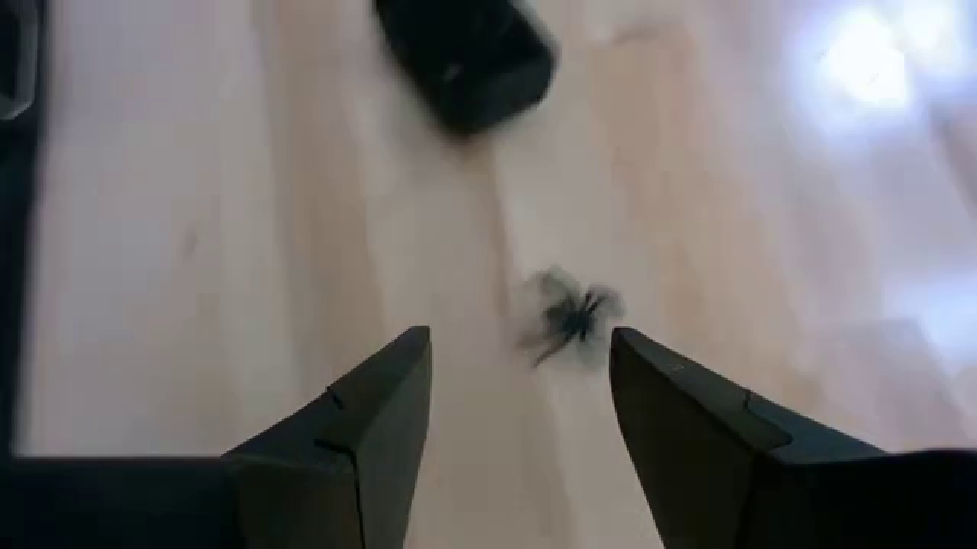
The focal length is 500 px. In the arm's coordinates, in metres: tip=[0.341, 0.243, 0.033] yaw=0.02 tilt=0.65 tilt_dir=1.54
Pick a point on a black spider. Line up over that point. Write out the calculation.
Black spider: at (574, 314)
Going straight down, the gripper lands at: (517, 375)
Gap right in the image ~ 0.018 m
Gap up in the image ~ 0.019 m
Image right, in the arm's axes = (cos(yaw), sin(yaw)) = (cos(0.02), sin(0.02)) = (1.000, 0.020)
Image up, in the arm's axes = (-sin(yaw), cos(yaw)) = (-0.020, 1.000)
Move = gap right * image right + gap up * image up = 0.018 * (1.000, 0.020) + 0.019 * (-0.020, 1.000) = (0.018, 0.019) m
Target = tip + move = (0.341, 0.243) + (0.018, 0.019) = (0.359, 0.262) m
Distance to move = sqrt(0.018**2 + 0.019**2) = 0.026 m
Lined up to begin with (within 0.02 m)? 0.026 >= 0.02, so no
